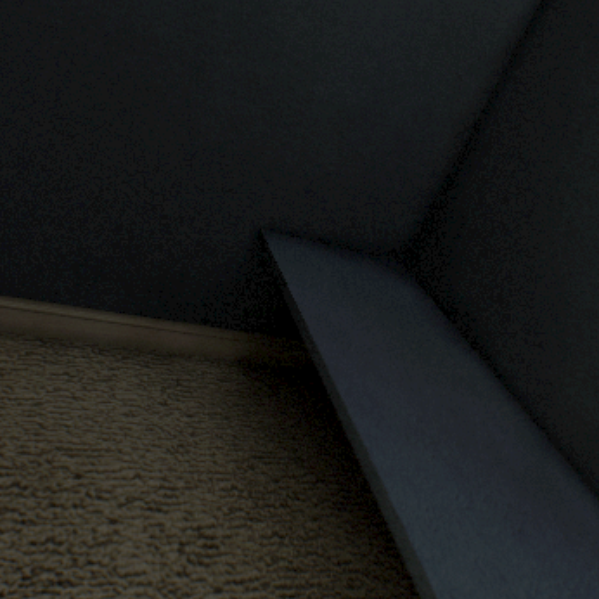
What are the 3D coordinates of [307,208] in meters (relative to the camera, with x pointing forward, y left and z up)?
(1.05, -0.02, 0.18)

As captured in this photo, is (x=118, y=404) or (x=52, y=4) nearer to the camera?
(x=52, y=4)

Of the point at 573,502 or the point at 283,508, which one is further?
the point at 283,508

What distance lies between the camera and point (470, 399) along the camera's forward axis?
2.67 feet

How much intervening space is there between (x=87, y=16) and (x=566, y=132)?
0.74 m

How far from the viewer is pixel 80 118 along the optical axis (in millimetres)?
847

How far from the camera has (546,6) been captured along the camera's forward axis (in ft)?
3.03

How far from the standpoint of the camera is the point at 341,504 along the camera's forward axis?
99 cm

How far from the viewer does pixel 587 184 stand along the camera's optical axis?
801 mm

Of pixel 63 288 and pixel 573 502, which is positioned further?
pixel 63 288

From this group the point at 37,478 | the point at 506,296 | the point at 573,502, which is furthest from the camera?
the point at 506,296

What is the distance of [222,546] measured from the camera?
32.8 inches

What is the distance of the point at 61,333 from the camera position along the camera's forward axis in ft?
3.46

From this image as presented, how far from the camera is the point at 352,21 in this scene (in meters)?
0.87

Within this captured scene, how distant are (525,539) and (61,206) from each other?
818mm

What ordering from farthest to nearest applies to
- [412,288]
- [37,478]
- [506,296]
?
[412,288], [506,296], [37,478]

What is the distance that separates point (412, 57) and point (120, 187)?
0.55 meters

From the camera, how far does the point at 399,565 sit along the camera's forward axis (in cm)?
93

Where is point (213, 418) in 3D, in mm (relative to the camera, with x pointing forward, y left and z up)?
(1042, 156, -215)

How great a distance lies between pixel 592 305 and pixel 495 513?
331mm

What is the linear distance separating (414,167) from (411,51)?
8.6 inches

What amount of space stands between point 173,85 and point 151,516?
2.13 feet

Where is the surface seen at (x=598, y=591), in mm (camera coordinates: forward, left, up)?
(584, -309, -299)
